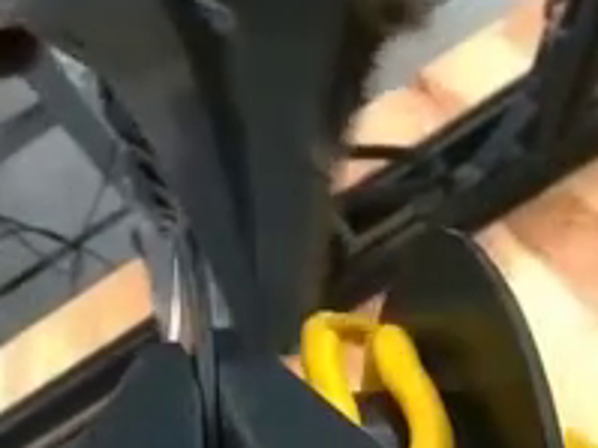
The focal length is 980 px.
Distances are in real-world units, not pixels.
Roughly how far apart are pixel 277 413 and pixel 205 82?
107 mm

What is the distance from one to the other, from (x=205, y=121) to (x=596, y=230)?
32.1 centimetres

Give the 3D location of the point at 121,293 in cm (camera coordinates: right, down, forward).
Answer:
(-11.5, 4.5, 62.2)

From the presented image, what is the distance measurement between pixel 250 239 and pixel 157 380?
0.300 feet

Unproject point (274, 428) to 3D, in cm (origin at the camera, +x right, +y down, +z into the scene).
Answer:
(-0.2, 1.7, 8.0)

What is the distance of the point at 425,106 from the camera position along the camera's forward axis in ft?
1.99

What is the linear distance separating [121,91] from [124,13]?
15 millimetres

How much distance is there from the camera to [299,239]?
178 millimetres

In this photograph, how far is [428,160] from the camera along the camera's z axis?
534 millimetres

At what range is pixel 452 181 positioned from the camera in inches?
20.20

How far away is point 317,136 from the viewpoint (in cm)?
17.7

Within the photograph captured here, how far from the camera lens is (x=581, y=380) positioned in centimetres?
40.5

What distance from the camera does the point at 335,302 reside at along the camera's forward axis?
0.50 meters

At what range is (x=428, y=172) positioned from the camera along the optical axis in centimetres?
52.9

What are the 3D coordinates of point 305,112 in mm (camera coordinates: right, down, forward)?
(0, -20, 176)

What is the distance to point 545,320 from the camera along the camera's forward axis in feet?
1.44
